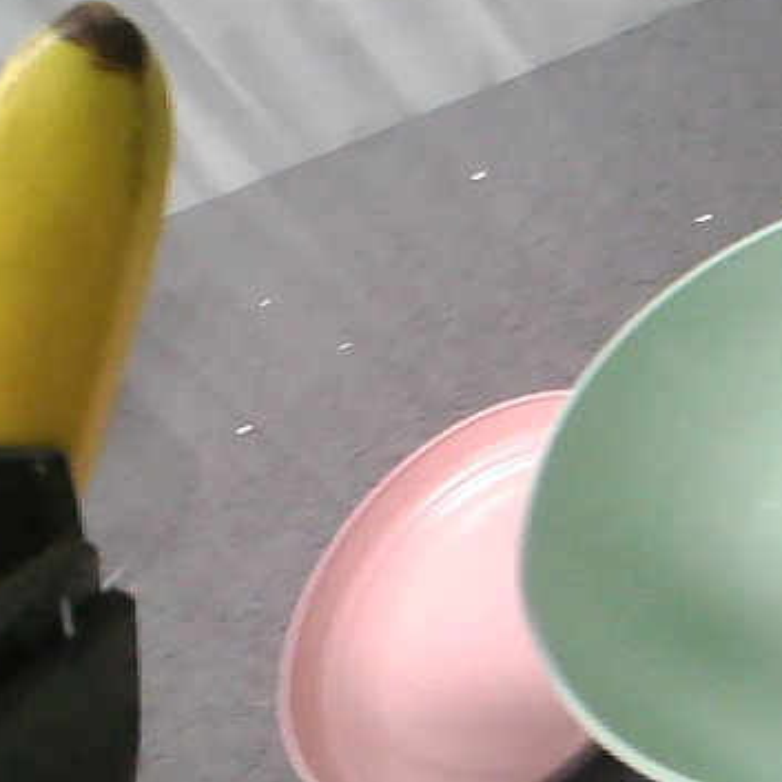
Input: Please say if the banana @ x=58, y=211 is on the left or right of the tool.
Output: left
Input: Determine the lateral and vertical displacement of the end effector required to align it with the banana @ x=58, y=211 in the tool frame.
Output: left: 7.1 centimeters, up: 2.1 centimeters
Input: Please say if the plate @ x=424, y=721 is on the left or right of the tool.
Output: left
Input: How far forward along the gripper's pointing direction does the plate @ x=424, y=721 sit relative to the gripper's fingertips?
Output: approximately 25.0 centimeters
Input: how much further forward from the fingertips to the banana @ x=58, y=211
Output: approximately 8.4 centimeters
